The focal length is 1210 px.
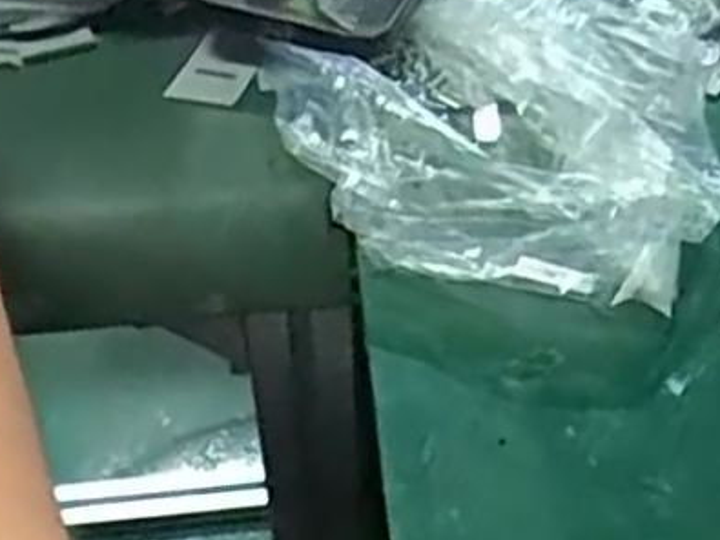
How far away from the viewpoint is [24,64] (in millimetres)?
430

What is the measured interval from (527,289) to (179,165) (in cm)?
12.3

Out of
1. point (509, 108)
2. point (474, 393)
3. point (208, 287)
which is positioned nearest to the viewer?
point (474, 393)

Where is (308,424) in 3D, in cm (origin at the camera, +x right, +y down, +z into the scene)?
(-2.0, 6.0, 47.0)

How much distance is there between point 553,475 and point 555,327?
0.168ft

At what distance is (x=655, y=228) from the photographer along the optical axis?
35.4cm

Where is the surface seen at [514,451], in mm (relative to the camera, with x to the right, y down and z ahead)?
(42, 49, 322)

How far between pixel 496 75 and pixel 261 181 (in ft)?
0.292

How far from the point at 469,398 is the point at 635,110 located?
0.115 meters

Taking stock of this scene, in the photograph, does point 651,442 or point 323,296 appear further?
point 323,296

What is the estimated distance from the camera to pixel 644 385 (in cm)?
33.1

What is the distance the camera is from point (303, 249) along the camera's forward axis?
0.373 metres

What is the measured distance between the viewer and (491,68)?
0.407 meters

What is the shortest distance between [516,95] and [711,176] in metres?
0.072

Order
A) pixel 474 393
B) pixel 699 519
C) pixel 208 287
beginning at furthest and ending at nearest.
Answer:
pixel 208 287
pixel 474 393
pixel 699 519

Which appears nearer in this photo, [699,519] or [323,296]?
[699,519]

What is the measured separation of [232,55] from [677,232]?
16.4 cm

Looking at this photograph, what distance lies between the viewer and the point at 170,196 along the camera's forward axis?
1.291 ft

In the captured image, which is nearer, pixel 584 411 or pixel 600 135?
pixel 584 411

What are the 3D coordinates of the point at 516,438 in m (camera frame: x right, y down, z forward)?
(0.042, 0.046, 0.324)

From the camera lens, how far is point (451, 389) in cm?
33.7

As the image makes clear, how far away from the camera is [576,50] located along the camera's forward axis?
0.391 metres

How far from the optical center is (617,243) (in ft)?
1.157
